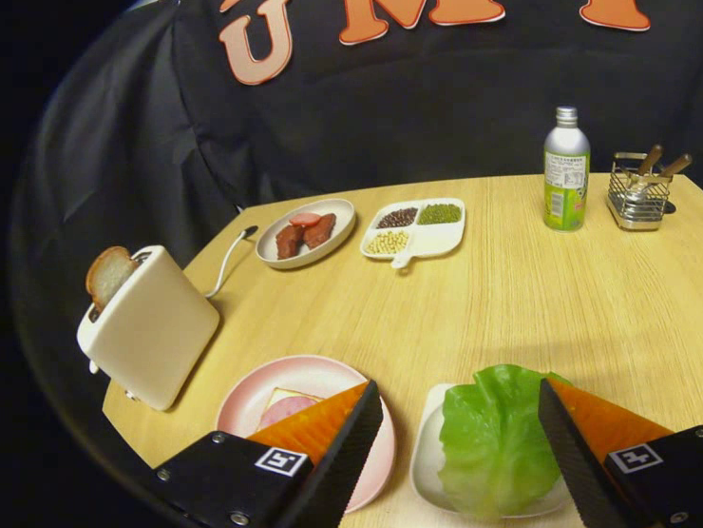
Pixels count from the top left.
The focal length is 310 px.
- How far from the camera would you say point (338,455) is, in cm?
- 8.8cm
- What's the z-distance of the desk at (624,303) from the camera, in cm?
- 23.2cm
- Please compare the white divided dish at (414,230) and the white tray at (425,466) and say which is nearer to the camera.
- the white tray
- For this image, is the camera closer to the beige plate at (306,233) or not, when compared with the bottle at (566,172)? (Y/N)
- N
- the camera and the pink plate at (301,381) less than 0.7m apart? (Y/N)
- Y
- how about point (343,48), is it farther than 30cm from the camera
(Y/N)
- Y
